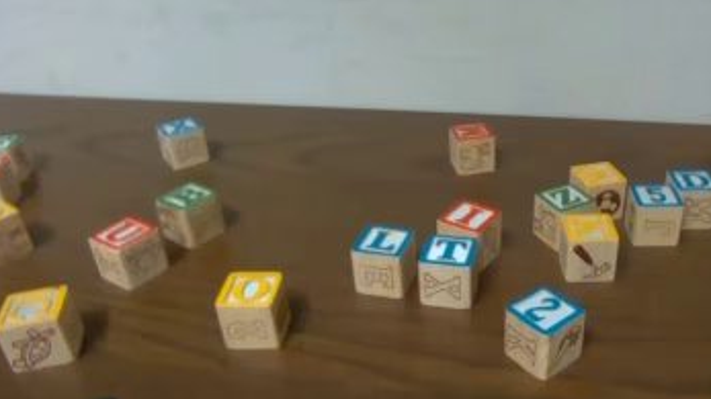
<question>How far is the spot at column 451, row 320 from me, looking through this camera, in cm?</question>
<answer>36.9 centimeters</answer>
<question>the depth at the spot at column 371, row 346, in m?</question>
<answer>0.360 meters</answer>
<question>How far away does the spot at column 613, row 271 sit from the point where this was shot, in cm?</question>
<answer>37.7 centimeters</answer>
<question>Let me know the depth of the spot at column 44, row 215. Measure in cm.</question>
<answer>52.6 centimeters</answer>
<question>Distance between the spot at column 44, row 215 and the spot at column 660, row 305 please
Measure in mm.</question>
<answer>435 millimeters</answer>
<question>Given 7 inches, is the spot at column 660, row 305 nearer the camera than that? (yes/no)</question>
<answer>No</answer>
